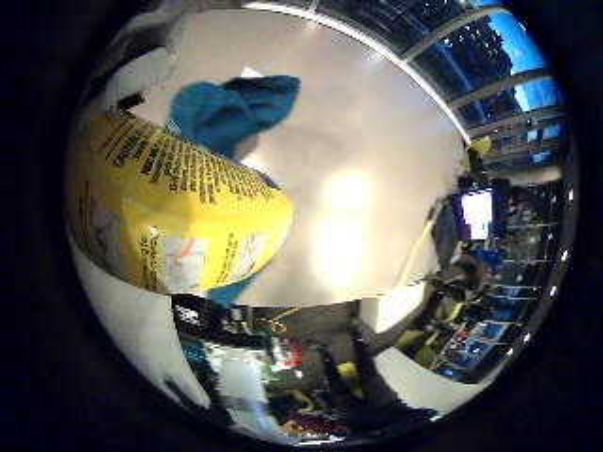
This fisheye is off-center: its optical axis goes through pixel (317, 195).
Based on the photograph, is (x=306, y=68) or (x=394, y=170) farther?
(x=394, y=170)

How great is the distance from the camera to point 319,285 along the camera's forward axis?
286 mm

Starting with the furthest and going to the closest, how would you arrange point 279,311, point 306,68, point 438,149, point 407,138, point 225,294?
point 279,311 > point 438,149 > point 407,138 > point 306,68 > point 225,294

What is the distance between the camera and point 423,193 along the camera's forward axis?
46.1 centimetres

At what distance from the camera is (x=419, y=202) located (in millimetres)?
446

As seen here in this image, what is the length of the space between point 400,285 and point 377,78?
29.69 inches

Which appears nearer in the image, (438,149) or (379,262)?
(379,262)

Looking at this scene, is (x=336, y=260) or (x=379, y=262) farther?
(x=379, y=262)

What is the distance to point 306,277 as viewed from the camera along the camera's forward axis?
27.7cm

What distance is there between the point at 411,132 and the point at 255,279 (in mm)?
669

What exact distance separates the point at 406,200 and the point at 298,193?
1.129ft

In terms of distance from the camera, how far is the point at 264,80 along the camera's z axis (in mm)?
231

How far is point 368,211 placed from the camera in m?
0.350

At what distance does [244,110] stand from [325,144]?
189 mm

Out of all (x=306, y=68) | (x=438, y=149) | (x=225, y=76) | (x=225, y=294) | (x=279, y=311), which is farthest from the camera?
(x=279, y=311)

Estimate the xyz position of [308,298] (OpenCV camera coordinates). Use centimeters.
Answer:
(-3.0, 25.4, 27.3)

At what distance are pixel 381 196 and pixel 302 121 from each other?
0.281 m

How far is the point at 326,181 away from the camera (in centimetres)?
31.5

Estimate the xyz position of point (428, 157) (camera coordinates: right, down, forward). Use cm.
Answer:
(45.9, -13.1, 50.8)

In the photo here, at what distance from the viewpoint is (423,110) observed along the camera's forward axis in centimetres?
55.3

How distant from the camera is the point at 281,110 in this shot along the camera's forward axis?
27.7cm

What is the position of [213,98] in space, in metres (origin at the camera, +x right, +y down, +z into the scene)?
(-0.158, -0.131, 0.153)

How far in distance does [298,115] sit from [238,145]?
0.149 meters
